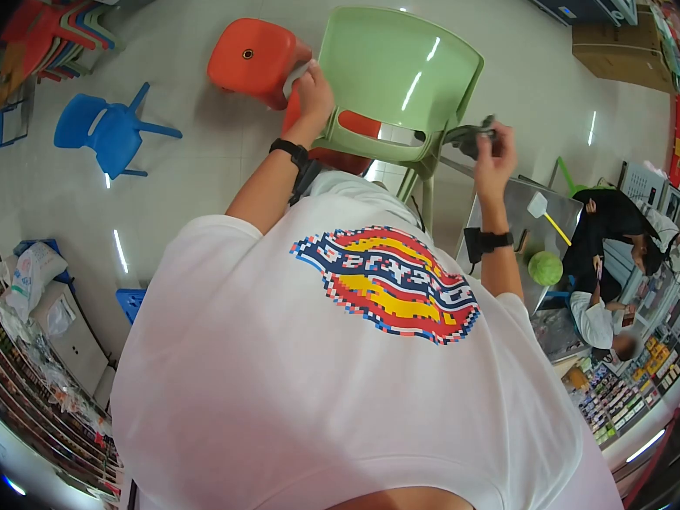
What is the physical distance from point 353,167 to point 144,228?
1486 millimetres

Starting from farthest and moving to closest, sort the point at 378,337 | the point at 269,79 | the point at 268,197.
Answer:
the point at 269,79 → the point at 268,197 → the point at 378,337

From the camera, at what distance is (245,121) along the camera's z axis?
4.042 feet

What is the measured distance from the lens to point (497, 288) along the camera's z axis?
39.3 centimetres

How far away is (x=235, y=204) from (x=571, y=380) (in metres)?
2.853

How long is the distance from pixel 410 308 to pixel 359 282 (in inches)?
2.18

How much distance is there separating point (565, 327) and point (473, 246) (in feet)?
8.227

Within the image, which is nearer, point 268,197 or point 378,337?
point 378,337

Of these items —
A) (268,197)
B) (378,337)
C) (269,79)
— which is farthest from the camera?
(269,79)

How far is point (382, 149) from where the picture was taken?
51.6cm

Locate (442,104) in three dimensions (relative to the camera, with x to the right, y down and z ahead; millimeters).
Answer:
(222, -328, 487)

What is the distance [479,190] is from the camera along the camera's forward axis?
41.0 centimetres

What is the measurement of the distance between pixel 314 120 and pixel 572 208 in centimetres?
225.9

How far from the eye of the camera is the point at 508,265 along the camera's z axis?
39.7cm

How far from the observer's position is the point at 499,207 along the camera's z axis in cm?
39.6

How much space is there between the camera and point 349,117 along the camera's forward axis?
0.784 m

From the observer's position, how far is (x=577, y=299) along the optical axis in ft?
5.472

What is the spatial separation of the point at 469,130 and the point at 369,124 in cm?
46.0

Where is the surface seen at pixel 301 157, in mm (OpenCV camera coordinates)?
(-64, -159, 417)

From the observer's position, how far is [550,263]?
3.204 ft

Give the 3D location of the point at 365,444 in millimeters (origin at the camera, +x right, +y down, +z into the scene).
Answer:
(15, 120, 138)
